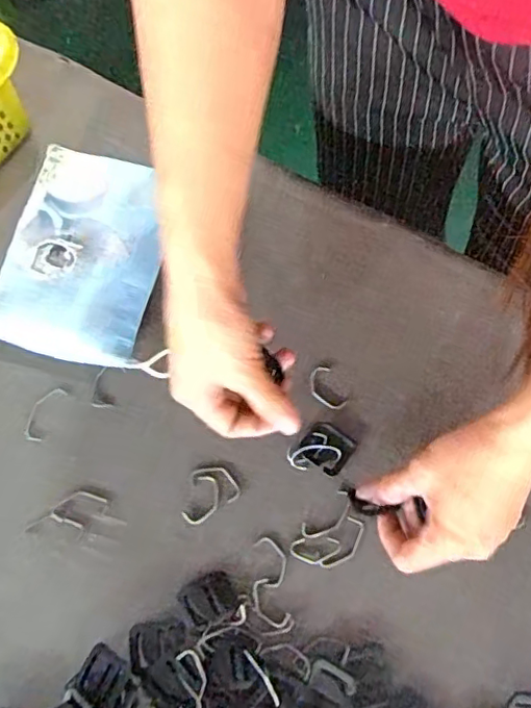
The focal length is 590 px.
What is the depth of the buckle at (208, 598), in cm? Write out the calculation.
Edges: (186, 612), (233, 582)
Physical size ≈ 3.7 cm
Apparent size = √((233 − 186)² + (612 − 582)²) = 56 px
Distance = focal length × physical size ÷ apparent size = 590 × 3.7 ÷ 56 = 39.0 cm
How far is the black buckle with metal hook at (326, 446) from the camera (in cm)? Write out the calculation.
Edges: (331, 424), (299, 470)
Physical size ≈ 4.0 cm
Apparent size = √((331 − 299)² + (470 − 424)²) = 56 px
Distance = focal length × physical size ÷ apparent size = 590 × 4.0 ÷ 56 = 42.1 cm
